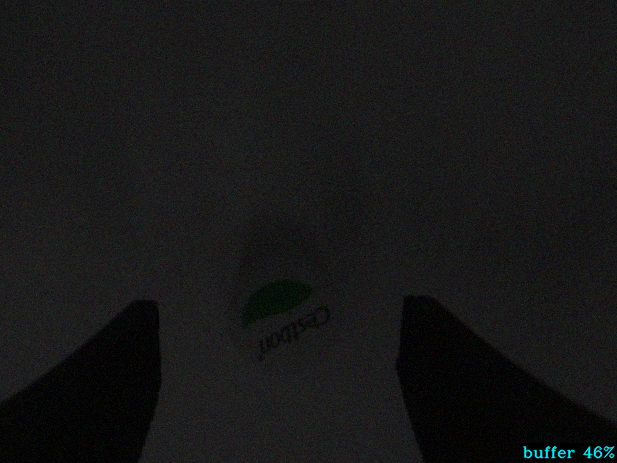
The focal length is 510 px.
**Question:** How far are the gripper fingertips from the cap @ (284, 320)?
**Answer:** approximately 0.9 cm

